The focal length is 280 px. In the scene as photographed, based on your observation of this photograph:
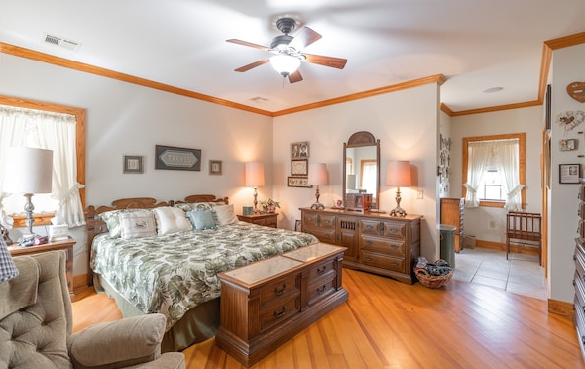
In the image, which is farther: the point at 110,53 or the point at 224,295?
the point at 110,53

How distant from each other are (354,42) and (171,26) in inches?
68.5

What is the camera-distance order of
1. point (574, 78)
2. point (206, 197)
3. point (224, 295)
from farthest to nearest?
1. point (206, 197)
2. point (574, 78)
3. point (224, 295)

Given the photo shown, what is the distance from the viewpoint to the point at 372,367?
2015mm

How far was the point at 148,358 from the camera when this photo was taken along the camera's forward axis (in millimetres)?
1330

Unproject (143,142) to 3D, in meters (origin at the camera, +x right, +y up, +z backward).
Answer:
(-2.10, 0.59, -3.93)

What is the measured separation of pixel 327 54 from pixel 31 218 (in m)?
3.49

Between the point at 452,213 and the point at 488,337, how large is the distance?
10.2 ft

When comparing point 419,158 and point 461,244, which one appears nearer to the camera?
point 419,158

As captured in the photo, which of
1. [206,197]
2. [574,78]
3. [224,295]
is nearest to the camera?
[224,295]

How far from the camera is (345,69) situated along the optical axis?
3.52 m

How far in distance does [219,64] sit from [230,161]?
1926mm

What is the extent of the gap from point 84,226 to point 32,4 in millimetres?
2321

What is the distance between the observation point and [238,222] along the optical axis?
4248mm

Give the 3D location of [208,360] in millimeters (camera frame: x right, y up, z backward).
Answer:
(-628, -1318, -2067)

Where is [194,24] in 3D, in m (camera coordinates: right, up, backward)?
(-0.87, 1.43, -2.52)

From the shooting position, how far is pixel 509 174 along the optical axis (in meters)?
5.23

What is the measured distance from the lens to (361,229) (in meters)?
3.99

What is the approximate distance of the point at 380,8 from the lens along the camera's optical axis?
90.1 inches

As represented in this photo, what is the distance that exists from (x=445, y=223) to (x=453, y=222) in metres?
0.14

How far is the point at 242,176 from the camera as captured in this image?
5215 mm

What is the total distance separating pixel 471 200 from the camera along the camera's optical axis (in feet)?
18.3
